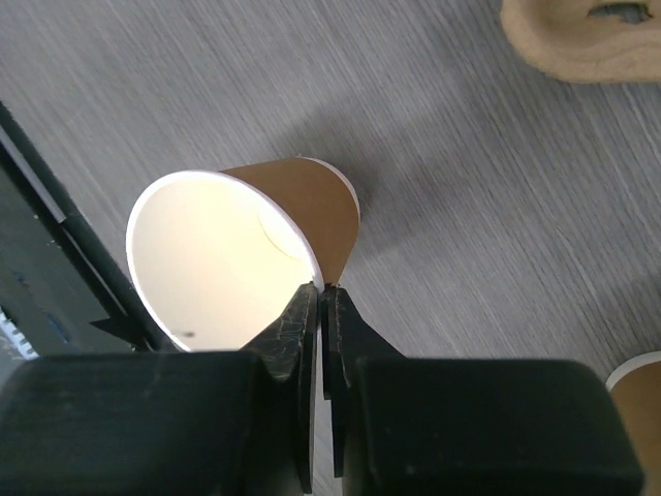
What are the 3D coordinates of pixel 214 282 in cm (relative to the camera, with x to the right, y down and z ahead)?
(-5.6, 1.7, 19.1)

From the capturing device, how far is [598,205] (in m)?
0.204

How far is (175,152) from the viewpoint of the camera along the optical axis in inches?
10.34

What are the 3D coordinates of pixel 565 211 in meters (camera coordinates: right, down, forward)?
(0.122, -0.019, 0.209)

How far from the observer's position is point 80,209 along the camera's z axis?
301 mm

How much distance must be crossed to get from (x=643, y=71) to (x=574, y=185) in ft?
0.229

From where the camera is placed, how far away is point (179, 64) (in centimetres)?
24.1

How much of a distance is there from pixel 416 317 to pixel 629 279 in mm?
116

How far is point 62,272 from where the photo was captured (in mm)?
328

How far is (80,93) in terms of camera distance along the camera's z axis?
268 mm

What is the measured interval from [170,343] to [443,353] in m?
0.220

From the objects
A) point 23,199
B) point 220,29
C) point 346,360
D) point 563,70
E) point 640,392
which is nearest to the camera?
point 346,360

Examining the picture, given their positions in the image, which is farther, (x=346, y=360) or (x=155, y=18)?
(x=155, y=18)

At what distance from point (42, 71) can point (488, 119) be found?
28.8cm

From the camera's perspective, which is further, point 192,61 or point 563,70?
point 192,61

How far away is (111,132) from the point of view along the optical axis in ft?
0.891

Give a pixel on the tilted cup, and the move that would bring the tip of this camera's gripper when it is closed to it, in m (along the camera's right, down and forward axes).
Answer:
(222, 258), offset (-0.051, -0.012, 0.049)

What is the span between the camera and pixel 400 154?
223 mm
